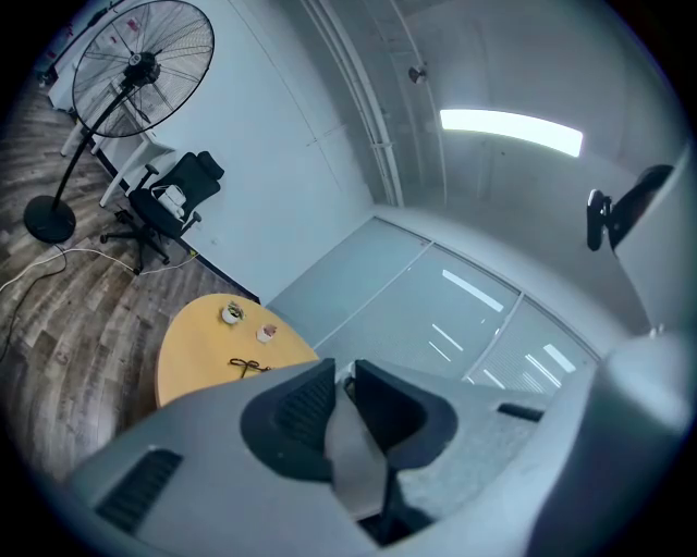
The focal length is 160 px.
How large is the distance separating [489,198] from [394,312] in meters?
2.239

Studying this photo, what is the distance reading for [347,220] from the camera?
2547 millimetres

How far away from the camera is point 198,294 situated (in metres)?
1.361

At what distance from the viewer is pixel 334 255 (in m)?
2.376

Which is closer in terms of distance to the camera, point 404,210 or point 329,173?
point 329,173

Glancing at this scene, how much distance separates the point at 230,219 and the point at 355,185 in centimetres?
183.4

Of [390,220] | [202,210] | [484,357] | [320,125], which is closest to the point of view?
[484,357]

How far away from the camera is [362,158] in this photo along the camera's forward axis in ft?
7.177

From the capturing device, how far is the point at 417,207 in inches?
91.22

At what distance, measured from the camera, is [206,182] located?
120.5 cm

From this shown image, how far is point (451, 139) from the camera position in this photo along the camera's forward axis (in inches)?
63.51

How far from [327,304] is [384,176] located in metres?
1.974

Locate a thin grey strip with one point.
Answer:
(354, 458)

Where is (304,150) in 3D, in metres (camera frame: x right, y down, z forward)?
(-0.545, -1.606, 1.732)

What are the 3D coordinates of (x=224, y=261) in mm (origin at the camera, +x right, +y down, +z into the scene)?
(-1608, -213, 1859)

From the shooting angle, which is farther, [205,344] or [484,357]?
[484,357]

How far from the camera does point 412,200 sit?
244.8 centimetres

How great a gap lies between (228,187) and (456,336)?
108.10 inches
